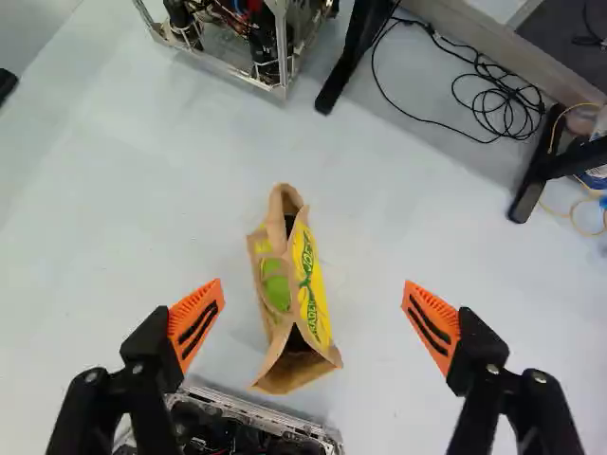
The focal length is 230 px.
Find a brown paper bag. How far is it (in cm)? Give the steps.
Position in the image: (298, 293)
Edges: (289, 184), (297, 387)
Apparent span = √((297 − 289)² + (387 − 184)²) = 203 px
Real span ≈ 45.0 cm
Depth = focal length × real span ÷ apparent span = 230 × 45.0 ÷ 203 = 51.0 cm
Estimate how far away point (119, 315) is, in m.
0.751
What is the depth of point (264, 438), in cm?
66.2
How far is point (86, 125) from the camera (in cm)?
79.2
